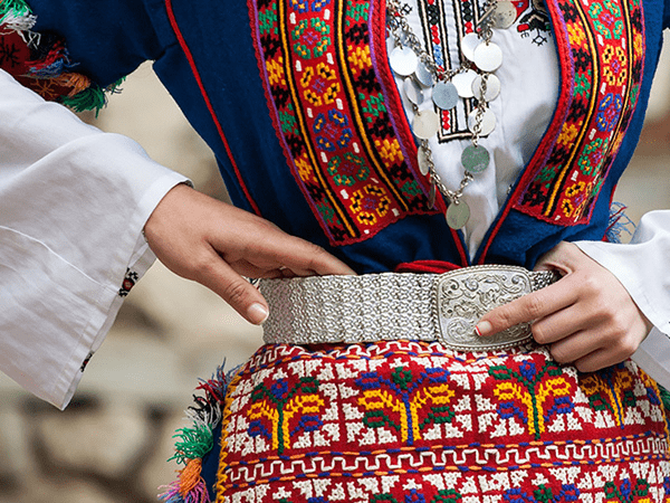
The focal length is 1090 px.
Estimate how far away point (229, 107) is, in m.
0.941
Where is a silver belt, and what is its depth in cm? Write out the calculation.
Position in the image: (398, 307)
Edges: (270, 312), (554, 281)
Span in pixels = sqrt((554 - 270)^2 + (312 - 281)^2) = 286 px
Real span: about 23.4 cm
Distance from the camera = focal length * real span / span in pixels = 1090 * 23.4 / 286 = 89.2 cm
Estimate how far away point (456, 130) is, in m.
0.892
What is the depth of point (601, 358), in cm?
90.9
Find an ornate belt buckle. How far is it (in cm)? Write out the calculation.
Position in the image: (478, 302)
Edges: (439, 334), (529, 275)
Span in pixels = sqrt((529 - 439)^2 + (334 - 275)^2) = 108 px
Real span: about 8.9 cm
Distance from the camera = focal length * real span / span in pixels = 1090 * 8.9 / 108 = 89.8 cm
